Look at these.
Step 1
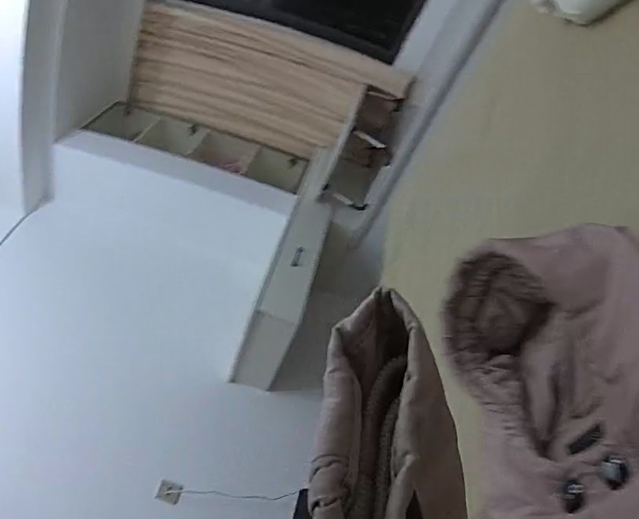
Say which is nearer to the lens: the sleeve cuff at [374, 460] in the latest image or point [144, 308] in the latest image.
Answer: the sleeve cuff at [374, 460] in the latest image
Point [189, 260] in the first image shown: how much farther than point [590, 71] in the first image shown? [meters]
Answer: 1.92 m
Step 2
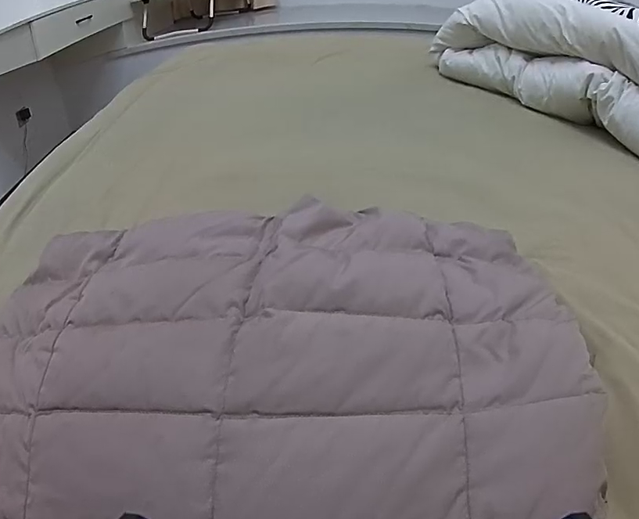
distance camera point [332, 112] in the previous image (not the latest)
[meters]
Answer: 3.02 m
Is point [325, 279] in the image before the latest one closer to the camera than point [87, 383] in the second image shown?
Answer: no
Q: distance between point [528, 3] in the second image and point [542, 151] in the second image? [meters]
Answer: 0.46 m
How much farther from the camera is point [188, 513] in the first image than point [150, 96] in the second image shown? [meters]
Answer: 0.45 m
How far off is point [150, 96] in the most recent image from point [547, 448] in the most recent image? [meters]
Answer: 1.18 m
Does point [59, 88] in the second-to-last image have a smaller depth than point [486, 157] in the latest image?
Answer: no
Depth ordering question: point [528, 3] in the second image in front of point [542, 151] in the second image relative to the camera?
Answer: no
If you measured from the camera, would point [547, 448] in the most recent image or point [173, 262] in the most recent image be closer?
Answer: point [547, 448] in the most recent image
